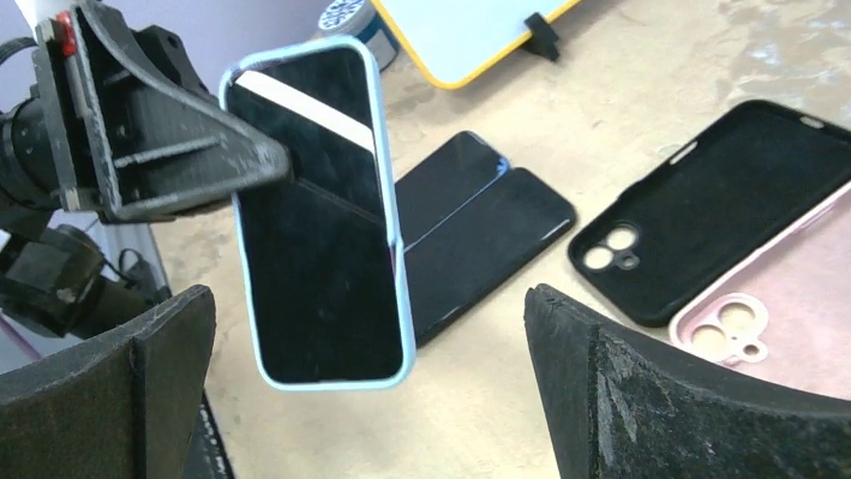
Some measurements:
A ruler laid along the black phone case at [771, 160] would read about 152 mm.
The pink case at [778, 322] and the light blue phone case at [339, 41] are 244 mm apart.
